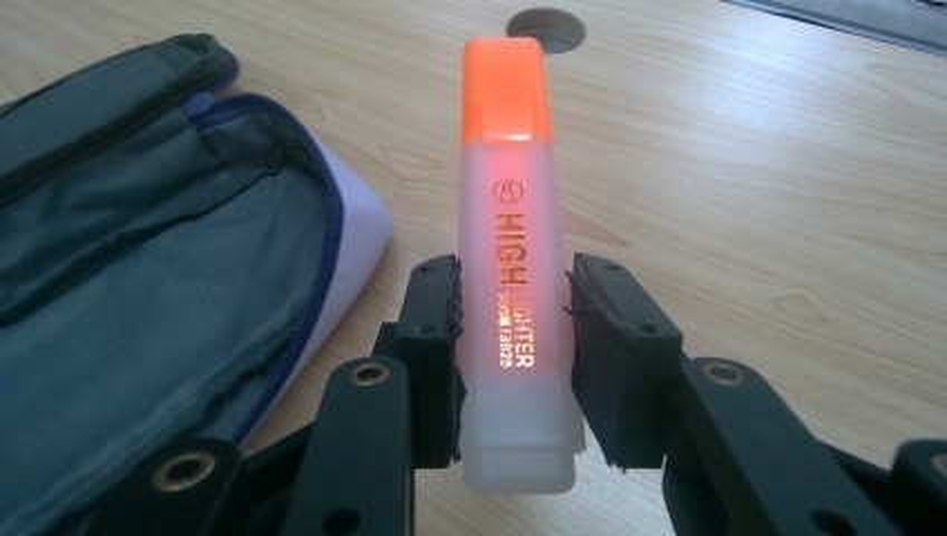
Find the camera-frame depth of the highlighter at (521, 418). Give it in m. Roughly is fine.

I'd estimate 0.08 metres.

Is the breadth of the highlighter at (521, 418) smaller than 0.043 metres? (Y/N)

Y

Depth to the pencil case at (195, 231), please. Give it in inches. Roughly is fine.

8 inches or so.

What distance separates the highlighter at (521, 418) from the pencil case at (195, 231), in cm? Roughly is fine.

roughly 19 centimetres

